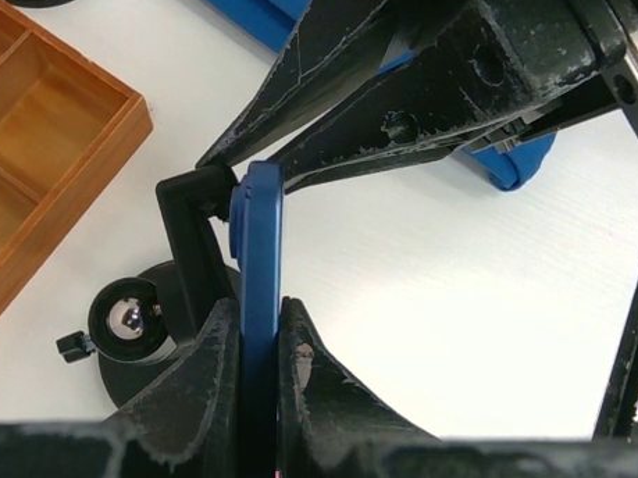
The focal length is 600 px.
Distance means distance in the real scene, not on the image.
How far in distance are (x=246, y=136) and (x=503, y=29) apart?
3.40 inches

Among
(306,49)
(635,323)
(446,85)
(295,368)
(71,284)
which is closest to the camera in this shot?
(295,368)

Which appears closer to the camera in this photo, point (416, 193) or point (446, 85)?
point (446, 85)

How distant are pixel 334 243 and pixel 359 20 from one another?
0.279m

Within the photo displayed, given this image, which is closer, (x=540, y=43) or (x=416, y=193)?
(x=540, y=43)

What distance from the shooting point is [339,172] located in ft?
0.555

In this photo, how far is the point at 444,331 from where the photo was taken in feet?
1.320

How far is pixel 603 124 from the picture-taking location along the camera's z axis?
45.6 cm

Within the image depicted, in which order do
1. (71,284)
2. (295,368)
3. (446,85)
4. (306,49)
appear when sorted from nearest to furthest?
1. (295,368)
2. (446,85)
3. (306,49)
4. (71,284)

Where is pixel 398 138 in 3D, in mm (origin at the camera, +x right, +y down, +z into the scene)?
(18, -24, 145)

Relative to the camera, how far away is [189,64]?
42.7cm

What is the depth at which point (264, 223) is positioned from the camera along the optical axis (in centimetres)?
11.9

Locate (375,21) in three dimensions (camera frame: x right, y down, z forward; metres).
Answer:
(0.012, -0.048, 0.134)

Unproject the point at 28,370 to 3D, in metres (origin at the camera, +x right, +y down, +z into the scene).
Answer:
(-0.182, 0.082, 0.361)

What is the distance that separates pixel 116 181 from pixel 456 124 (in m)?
0.317

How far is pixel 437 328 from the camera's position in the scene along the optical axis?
1.319ft

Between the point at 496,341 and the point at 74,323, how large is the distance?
0.901 feet

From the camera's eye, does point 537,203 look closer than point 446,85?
No

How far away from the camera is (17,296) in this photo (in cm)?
37.1

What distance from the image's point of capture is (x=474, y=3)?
0.106m

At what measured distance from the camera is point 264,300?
117 millimetres

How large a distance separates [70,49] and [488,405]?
0.350 m

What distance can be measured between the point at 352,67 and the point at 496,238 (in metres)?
0.295
